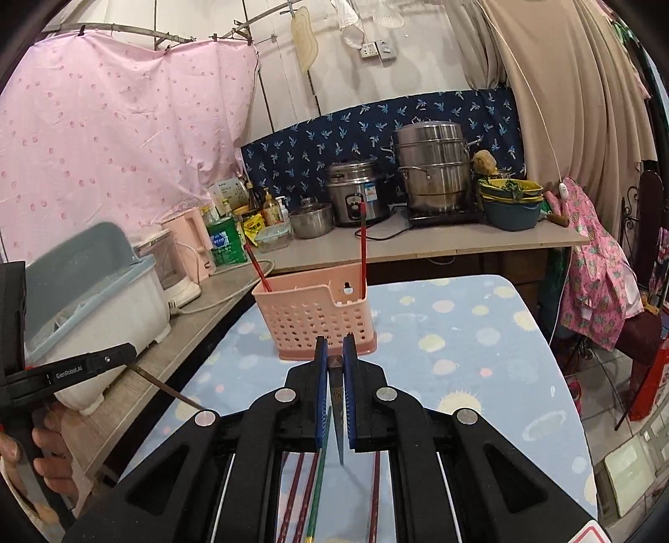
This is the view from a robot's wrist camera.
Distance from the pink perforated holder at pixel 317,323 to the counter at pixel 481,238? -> 57.7 cm
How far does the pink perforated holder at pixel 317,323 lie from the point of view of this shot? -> 41.9 cm
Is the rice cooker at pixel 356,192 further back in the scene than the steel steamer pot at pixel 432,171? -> yep
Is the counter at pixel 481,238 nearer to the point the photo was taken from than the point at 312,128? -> yep
